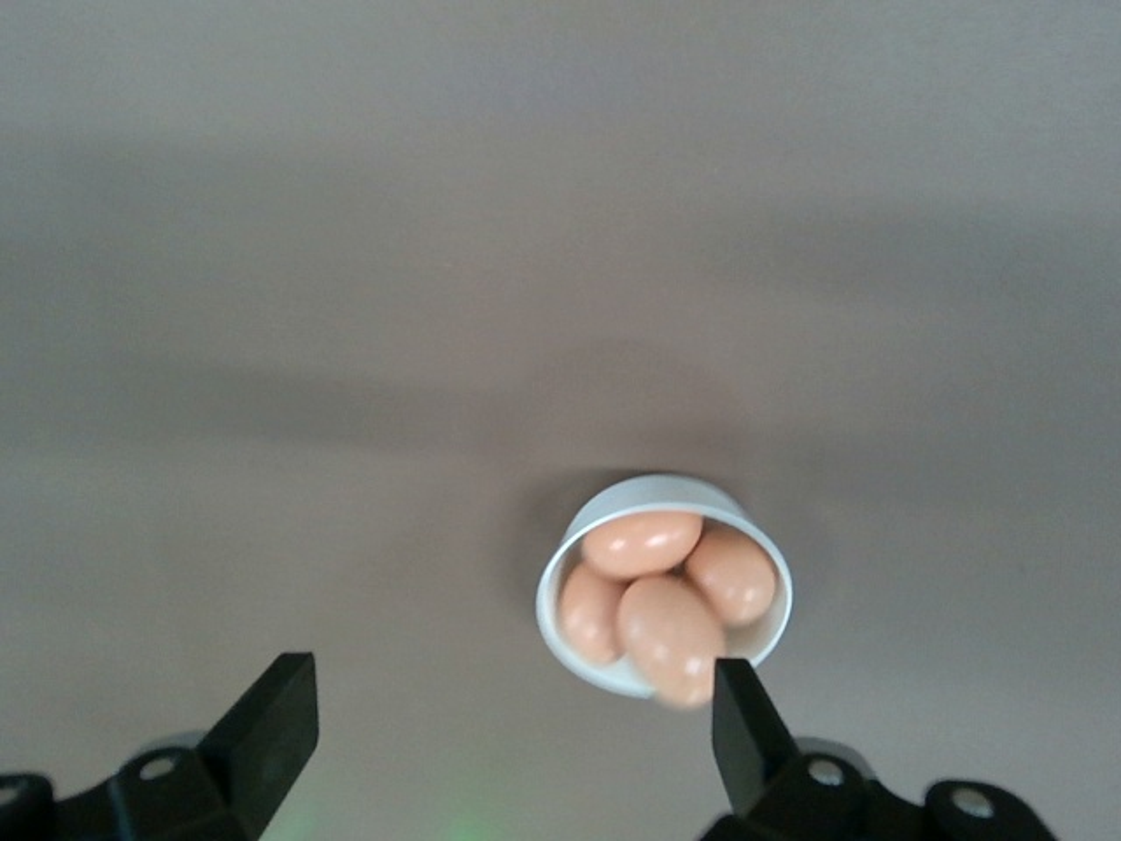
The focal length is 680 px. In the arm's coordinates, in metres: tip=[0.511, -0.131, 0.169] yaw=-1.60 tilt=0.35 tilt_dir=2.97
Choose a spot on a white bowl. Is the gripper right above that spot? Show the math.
White bowl: pixel (662, 491)
Where the gripper would land: (555, 387)
Gap right in the image ≈ 0.050 m
Gap up in the image ≈ -0.042 m
Image right, in the arm's axes = (cos(yaw), sin(yaw)) = (cos(-1.60), sin(-1.60)) = (-0.029, -1.000)
Image up, in the arm's axes = (-sin(yaw), cos(yaw)) = (1.000, -0.029)
Move = gap right · image right + gap up · image up = 0.050 · (-0.029, -1.000) + (-0.042) · (1.000, -0.029) = (-0.043, -0.049) m
Goal = tip + move = (0.511, -0.131) + (-0.043, -0.049) = (0.468, -0.180) m
Distance to move = √((-0.043)² + (-0.049)²) = 0.065 m
Lined up (within 0.02 m)? 0.065 ≥ 0.02, so no
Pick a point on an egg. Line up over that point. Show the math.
Egg: pixel (671, 631)
Where the gripper would land: (555, 387)
Gap right in the image ≈ 0.054 m
Gap up in the image ≈ -0.088 m
Image right, in the arm's axes = (cos(yaw), sin(yaw)) = (cos(-1.60), sin(-1.60)) = (-0.029, -1.000)
Image up, in the arm's axes = (-sin(yaw), cos(yaw)) = (1.000, -0.029)
Move = gap right · image right + gap up · image up = 0.054 · (-0.029, -1.000) + (-0.088) · (1.000, -0.029) = (-0.090, -0.051) m
Goal = tip + move = (0.511, -0.131) + (-0.090, -0.051) = (0.421, -0.182) m
Distance to move = √((-0.090)² + (-0.051)²) = 0.103 m
Already lined up (within 0.02 m)? 0.103 ≥ 0.02, so no
